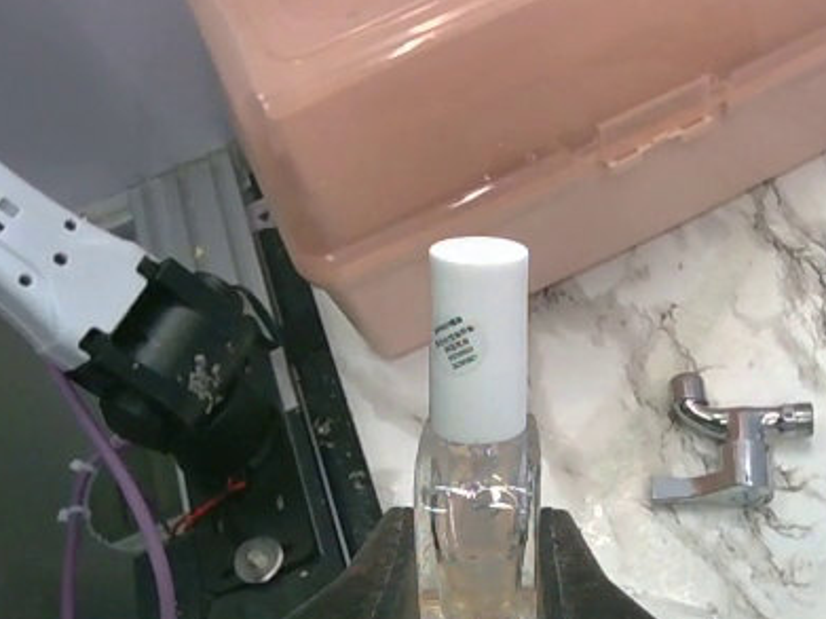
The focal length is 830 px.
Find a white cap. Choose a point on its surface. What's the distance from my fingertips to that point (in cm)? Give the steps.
Where the fingertips would meet: at (487, 528), depth ≈ 14.9 cm
White cap: at (478, 330), depth ≈ 12.5 cm
Forward = object depth − fingertip depth = 12.5 − 14.9 = -2.4 cm
Right of the fingertips ≈ 0.0 cm
Down from the fingertips ≈ -3.3 cm
Distance = √(forward² + right² + down²) = √((-2.4)² + 0.0² + (-3.3)²) = 4.1 cm
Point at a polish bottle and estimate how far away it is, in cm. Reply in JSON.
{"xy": [478, 461], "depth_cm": 13.2}
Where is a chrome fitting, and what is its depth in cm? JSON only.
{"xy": [738, 446], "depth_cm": 45.4}
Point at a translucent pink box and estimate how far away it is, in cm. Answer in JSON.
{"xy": [558, 55], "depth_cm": 41.8}
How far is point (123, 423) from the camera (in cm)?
43.6
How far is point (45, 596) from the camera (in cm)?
50.4
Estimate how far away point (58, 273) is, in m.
0.387
